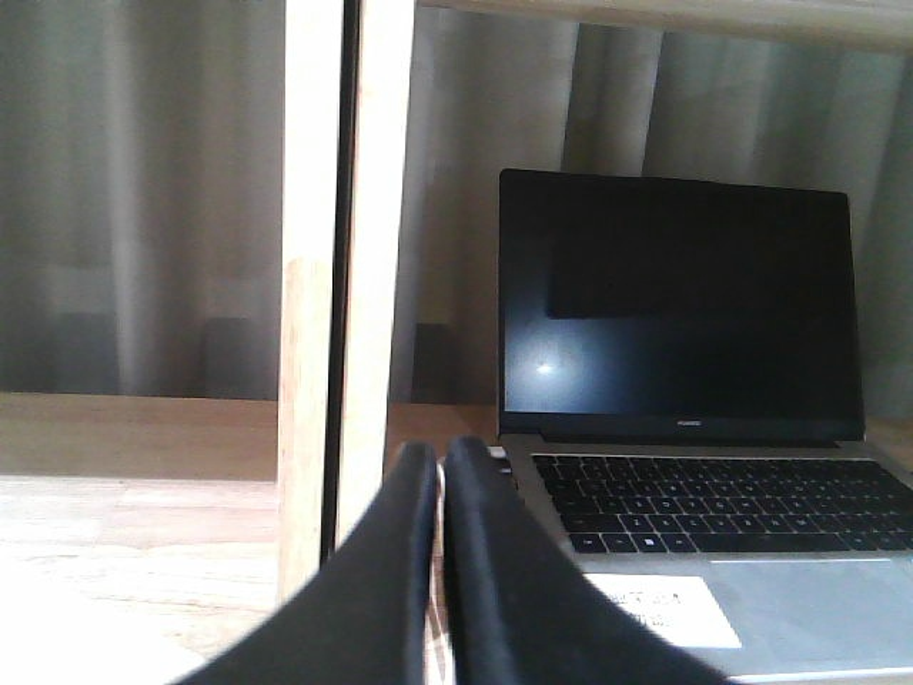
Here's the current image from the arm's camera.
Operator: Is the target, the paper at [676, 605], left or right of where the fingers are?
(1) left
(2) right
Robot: 2
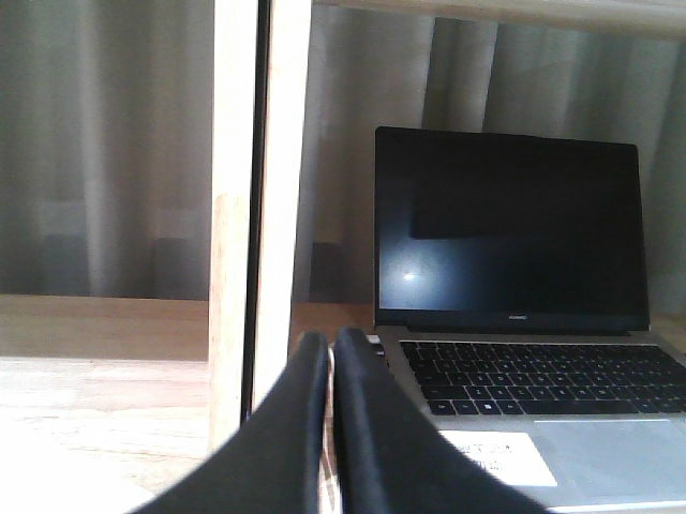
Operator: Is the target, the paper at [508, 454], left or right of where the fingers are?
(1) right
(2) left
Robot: 1
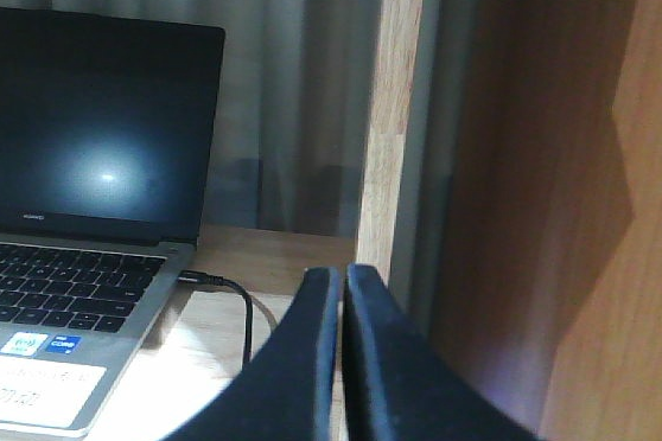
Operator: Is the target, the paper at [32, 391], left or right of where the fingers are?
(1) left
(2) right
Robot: 1
